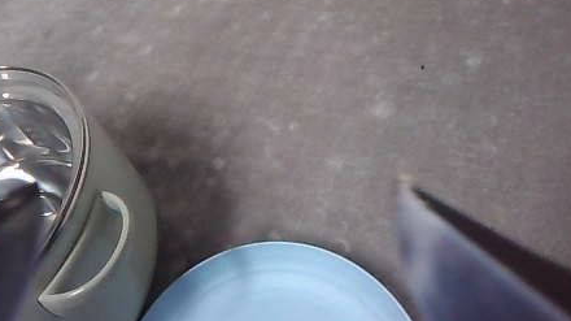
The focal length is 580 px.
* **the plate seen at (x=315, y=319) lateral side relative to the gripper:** right
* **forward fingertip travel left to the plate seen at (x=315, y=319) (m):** 0.19
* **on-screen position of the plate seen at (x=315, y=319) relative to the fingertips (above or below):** below
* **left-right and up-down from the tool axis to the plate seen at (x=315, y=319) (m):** right by 0.06 / down by 0.21
